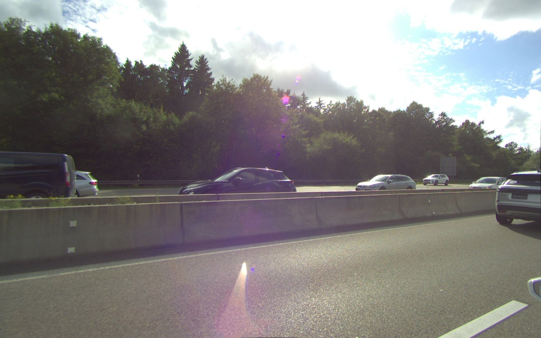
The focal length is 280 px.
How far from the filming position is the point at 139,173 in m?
30.5

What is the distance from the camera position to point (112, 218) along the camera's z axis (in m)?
5.02

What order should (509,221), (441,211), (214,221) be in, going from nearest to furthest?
(214,221) → (509,221) → (441,211)

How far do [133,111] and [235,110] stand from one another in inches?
468

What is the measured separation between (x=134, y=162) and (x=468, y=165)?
72573 millimetres

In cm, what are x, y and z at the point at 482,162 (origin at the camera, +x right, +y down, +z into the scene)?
(5919, -230, 7824)

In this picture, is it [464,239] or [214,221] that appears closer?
[214,221]

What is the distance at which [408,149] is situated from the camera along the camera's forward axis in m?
69.3

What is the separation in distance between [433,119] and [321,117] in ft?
95.9

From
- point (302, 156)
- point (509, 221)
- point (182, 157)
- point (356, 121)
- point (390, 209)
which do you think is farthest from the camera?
point (356, 121)

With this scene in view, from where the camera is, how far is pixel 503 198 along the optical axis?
6.74m

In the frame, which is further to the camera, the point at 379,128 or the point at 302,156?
the point at 379,128

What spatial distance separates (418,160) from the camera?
63.5 m

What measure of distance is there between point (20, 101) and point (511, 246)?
35755 millimetres

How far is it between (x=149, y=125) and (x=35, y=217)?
108ft

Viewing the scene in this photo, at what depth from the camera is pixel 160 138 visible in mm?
32683

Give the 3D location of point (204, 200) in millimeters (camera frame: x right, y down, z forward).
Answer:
(-1454, 609, 5972)

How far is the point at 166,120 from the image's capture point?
33.0m

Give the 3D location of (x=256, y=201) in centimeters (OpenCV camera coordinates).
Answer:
(-39, 70, 657)

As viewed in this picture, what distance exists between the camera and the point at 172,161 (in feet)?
114

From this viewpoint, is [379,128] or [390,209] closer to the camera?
[390,209]

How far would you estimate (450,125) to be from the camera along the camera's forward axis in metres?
69.3

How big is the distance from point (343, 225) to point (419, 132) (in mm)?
72545
